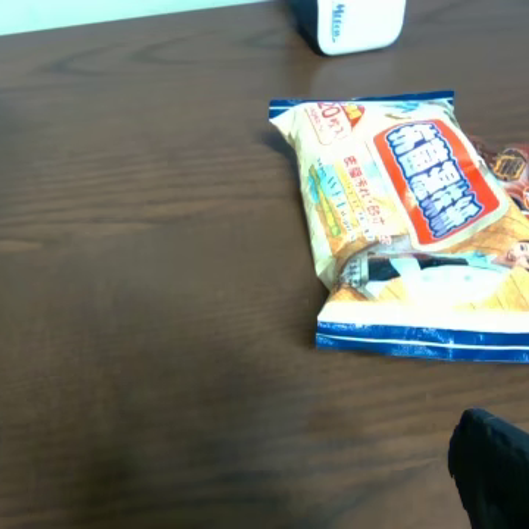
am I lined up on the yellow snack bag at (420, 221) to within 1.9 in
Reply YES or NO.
NO

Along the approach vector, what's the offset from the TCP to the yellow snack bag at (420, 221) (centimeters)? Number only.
16.5

